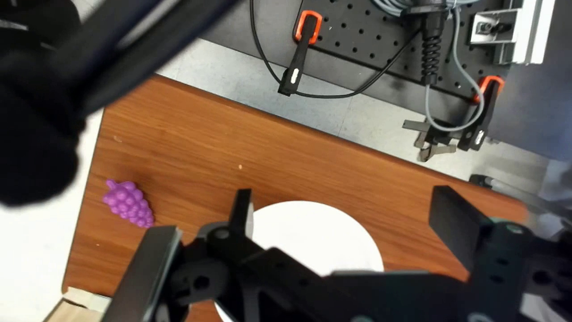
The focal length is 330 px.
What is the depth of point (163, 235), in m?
0.109
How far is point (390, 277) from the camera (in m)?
0.095
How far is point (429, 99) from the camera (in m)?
0.470
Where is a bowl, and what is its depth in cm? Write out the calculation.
Location: (313, 232)
Edge pixels: (259, 208), (383, 268)
Size in the image = √((383 − 259)² + (268 − 208)²) = 138 px
Real size ≈ 16.5 cm
Depth = focal length × real size / size in the image = 330 × 16.5 / 138 = 39.5 cm
